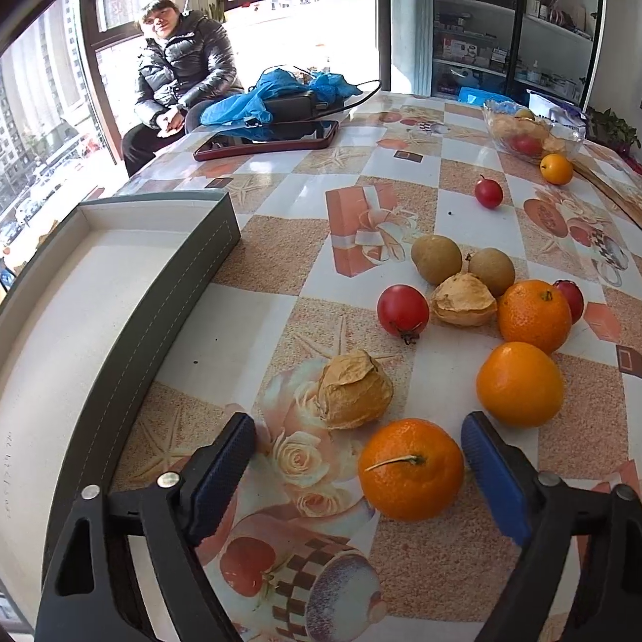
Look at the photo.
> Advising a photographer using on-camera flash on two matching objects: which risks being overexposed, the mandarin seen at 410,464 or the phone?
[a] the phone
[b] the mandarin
b
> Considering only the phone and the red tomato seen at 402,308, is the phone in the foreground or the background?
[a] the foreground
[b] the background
b
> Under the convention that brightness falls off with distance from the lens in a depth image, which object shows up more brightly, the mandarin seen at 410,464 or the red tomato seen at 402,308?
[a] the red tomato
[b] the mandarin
b
